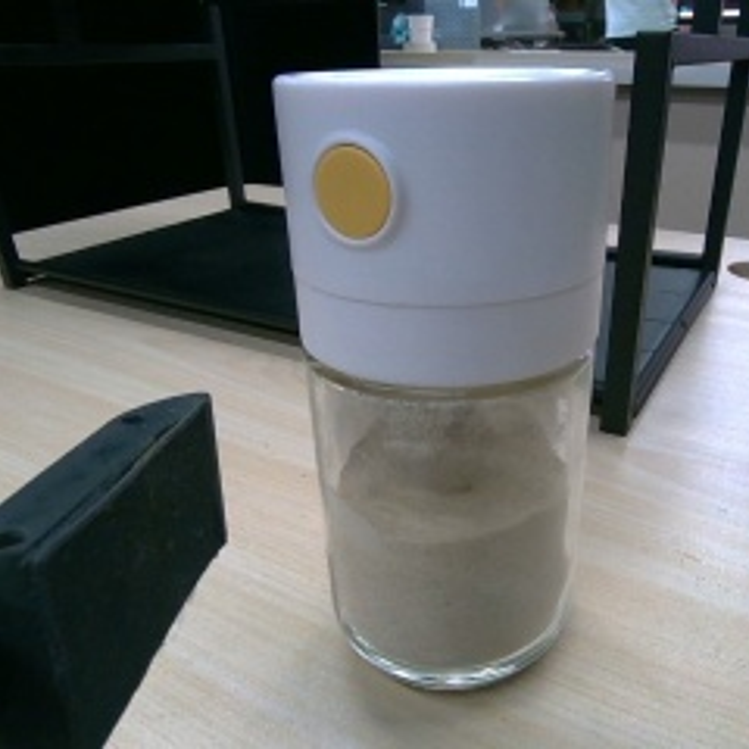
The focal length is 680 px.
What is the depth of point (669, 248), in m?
0.47
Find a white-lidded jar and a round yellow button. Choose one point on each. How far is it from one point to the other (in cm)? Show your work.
White-lidded jar: at (441, 160), depth ≈ 9.6 cm
Round yellow button: at (351, 173), depth ≈ 10.0 cm
Offset in the image plane ≈ 1.3 cm
Depth offset = 10.0 − 9.6 = 0.4 cm
Distance = √(offset in the image plane² + depth offset²) = √(1.3² + 0.4²) = 1.4 cm
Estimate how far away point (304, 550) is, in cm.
20.0
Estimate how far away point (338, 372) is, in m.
0.12
